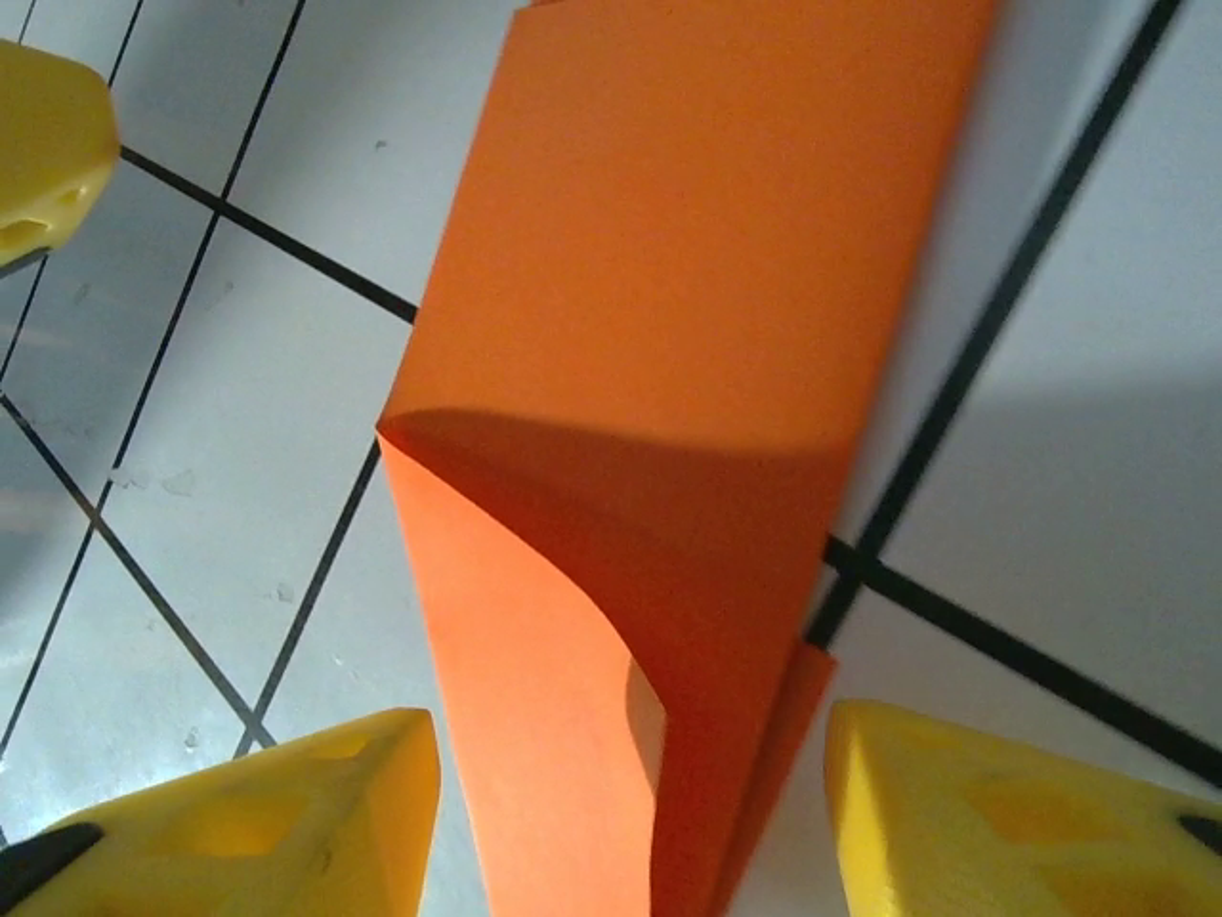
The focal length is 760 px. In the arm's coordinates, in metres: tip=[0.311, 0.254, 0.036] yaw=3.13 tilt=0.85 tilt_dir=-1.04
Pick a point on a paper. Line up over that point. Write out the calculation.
Paper: pixel (707, 287)
Spot straight below the gripper: (704, 727)
Offset right in the image ≈ 0.005 m
Offset up in the image ≈ 0.069 m
Image right, in the arm's axes = (cos(yaw), sin(yaw)) = (cos(3.13), sin(3.13)) = (-1.000, 0.012)
Image up, in the arm's axes = (-sin(yaw), cos(yaw)) = (-0.012, -1.000)
Move = offset right × image right + offset up × image up = 0.005 × (-1.000, 0.012) + 0.069 × (-0.012, -1.000) = (-0.006, -0.069) m
Target = tip + move = (0.311, 0.254) + (-0.006, -0.069) = (0.305, 0.185) m
Distance to move = √((-0.006)² + (-0.069)²) = 0.069 m
Lined up to begin with (within 0.02 m)? 0.069 ≥ 0.02, so no
